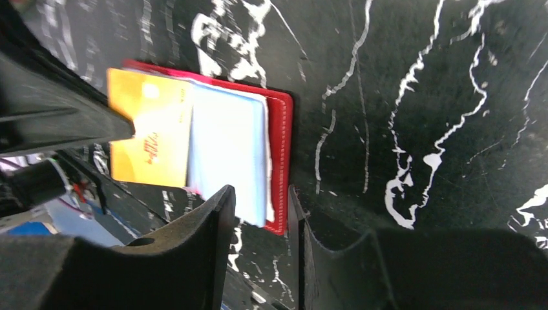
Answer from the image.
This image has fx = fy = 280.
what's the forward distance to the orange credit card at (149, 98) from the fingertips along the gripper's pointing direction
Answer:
7.1 centimetres forward.
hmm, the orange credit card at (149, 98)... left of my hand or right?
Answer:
left
